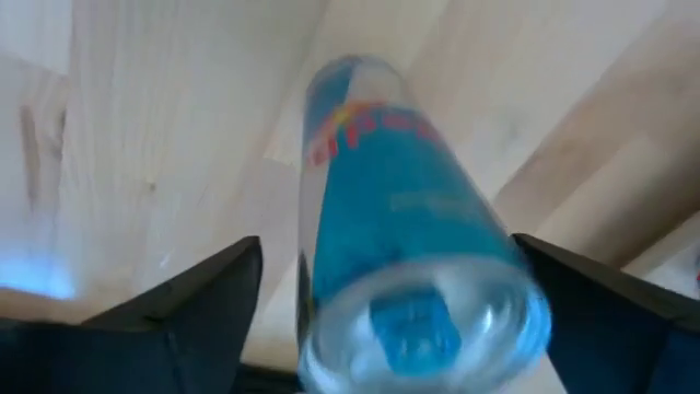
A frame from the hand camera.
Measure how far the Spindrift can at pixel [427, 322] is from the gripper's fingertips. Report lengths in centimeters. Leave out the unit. 4.1
